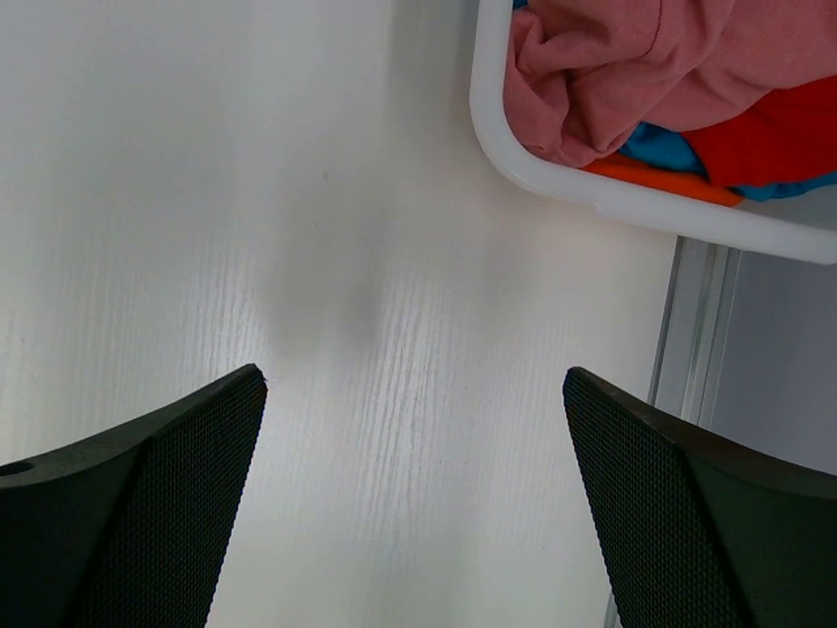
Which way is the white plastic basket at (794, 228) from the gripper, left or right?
right
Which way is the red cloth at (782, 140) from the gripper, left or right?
right
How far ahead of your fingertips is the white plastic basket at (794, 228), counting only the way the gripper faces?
around 4.2 inches
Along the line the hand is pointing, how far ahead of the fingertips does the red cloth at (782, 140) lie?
around 5.7 inches
